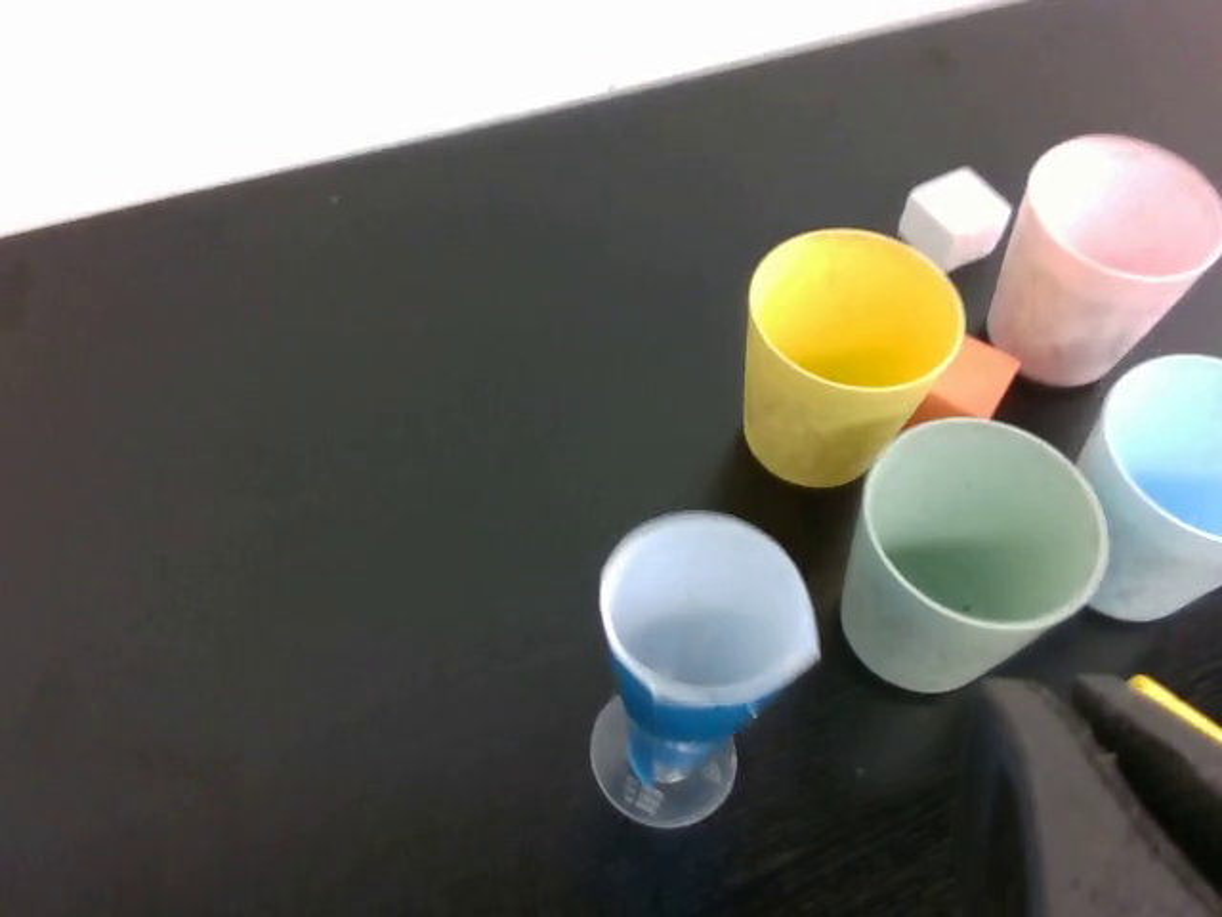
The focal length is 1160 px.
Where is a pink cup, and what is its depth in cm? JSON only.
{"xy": [1117, 228], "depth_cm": 51.2}
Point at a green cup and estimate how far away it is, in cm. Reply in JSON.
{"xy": [978, 553], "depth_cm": 44.3}
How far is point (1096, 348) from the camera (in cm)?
51.1
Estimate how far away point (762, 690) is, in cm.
30.1
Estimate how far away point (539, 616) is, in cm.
45.2
